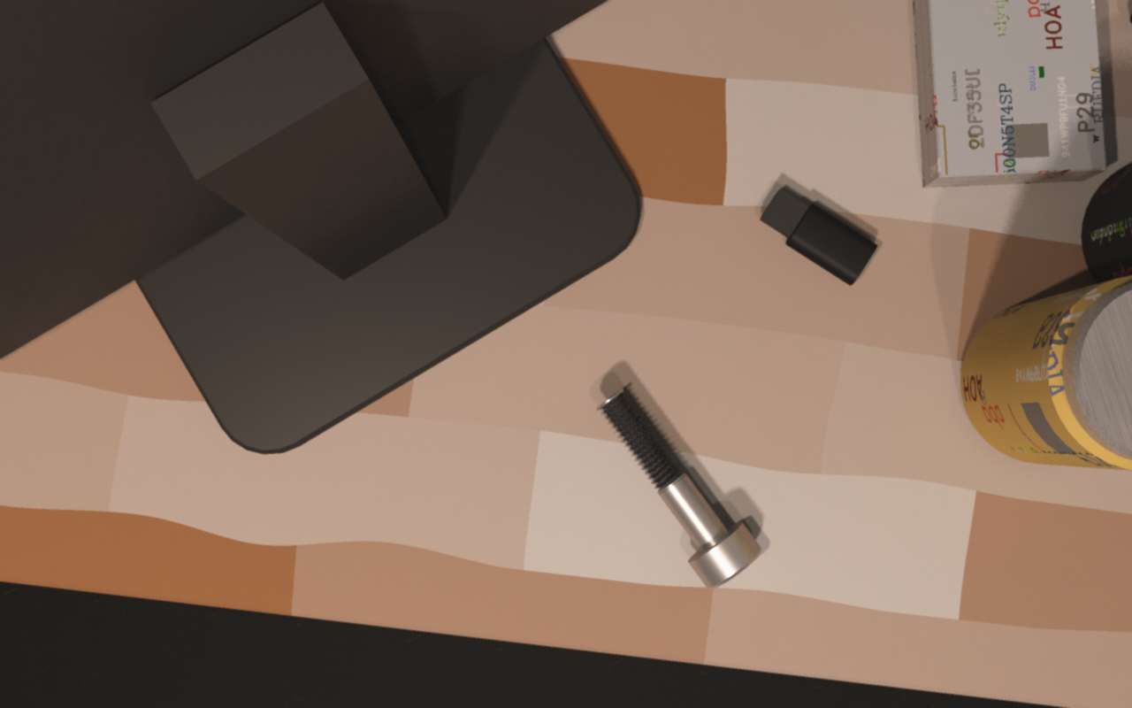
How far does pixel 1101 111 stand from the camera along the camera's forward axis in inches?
25.86

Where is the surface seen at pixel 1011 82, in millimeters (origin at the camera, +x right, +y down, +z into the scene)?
(199, -121, 657)

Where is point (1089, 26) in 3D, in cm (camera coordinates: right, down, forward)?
(23.5, -14.7, 65.9)

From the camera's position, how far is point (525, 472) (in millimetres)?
679

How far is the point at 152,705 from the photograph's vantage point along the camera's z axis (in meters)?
1.409

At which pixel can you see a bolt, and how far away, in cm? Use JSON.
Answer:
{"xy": [684, 501], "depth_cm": 65.5}

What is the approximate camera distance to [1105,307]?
1.752 ft

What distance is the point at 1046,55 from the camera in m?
0.658

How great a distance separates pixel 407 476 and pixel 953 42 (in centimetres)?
31.6

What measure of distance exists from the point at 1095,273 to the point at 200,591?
0.436 metres

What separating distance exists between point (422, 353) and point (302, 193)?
0.647ft

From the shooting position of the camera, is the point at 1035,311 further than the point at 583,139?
No

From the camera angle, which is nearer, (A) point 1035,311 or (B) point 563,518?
(A) point 1035,311

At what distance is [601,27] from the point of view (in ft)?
2.262

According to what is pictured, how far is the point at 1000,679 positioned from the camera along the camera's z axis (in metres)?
0.674

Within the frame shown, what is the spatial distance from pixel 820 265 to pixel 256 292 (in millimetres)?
259

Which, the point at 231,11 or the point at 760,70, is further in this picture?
the point at 760,70

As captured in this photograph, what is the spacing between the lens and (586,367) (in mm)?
681
